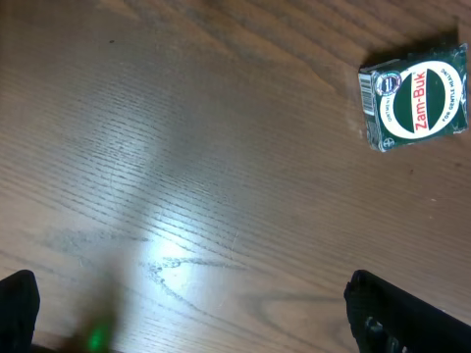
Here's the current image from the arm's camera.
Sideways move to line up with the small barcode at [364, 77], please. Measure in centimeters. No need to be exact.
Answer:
Right: 13 cm.
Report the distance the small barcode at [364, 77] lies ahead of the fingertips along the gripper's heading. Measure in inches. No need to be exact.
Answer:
7 in.
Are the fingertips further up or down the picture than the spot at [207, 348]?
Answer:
Up.
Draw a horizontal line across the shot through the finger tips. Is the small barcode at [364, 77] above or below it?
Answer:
Above.
